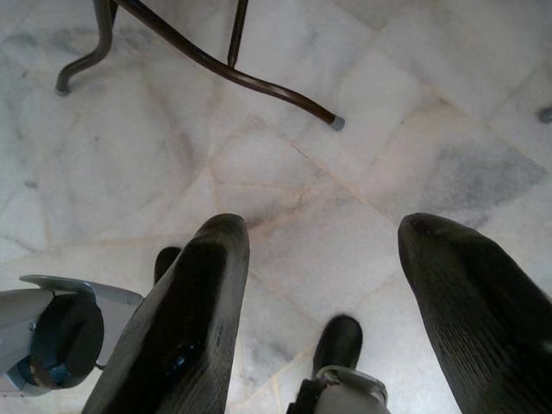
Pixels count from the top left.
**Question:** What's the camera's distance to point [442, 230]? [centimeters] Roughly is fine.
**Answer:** It's about 8 centimeters away.

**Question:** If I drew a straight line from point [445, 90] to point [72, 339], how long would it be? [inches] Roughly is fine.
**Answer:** Roughly 29 inches in a straight line.

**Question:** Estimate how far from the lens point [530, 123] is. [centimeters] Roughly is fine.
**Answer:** About 66 centimeters.

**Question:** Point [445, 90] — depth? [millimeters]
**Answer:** I'd estimate 689 millimeters.

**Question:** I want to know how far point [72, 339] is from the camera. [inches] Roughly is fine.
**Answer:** Estimated at 13 inches.

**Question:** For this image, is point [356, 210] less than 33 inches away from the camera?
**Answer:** yes

